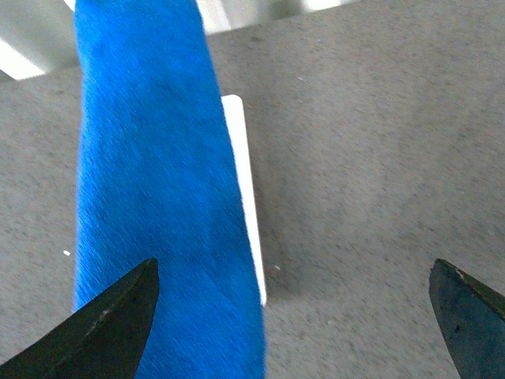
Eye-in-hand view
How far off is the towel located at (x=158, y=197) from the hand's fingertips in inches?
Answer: approximately 4.0 in
